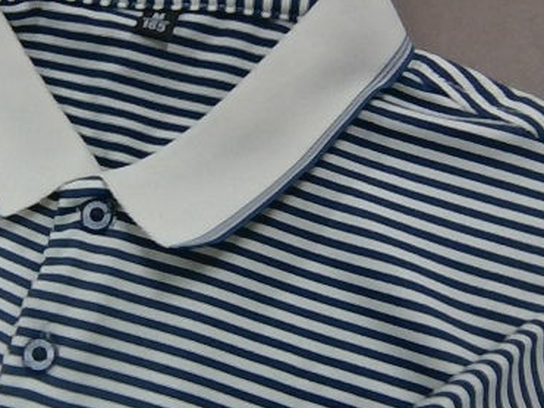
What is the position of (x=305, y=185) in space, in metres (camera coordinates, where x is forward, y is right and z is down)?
(0.236, 0.011, -0.006)

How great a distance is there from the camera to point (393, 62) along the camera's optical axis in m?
0.241

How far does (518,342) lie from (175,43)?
0.155 meters

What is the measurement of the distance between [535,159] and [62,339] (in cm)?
16.7

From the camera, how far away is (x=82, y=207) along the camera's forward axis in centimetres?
23.3

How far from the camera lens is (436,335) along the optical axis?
217 millimetres

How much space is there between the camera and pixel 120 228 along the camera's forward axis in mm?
232

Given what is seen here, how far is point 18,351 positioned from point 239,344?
7.3 centimetres

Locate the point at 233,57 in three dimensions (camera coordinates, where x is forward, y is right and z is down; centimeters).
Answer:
(25.0, -1.4, -5.4)

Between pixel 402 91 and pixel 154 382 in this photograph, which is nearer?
pixel 154 382

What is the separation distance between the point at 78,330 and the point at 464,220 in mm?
133

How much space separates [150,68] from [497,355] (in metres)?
0.153

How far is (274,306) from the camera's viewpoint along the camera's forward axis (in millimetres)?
225

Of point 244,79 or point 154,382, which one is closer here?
point 154,382

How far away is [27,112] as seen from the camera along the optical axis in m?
0.242

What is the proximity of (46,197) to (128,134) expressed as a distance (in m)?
0.038

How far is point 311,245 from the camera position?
231 mm

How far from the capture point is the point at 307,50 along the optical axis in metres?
0.241

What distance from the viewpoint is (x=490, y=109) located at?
240 mm

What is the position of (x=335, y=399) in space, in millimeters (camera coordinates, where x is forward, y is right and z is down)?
(215, 19, 61)
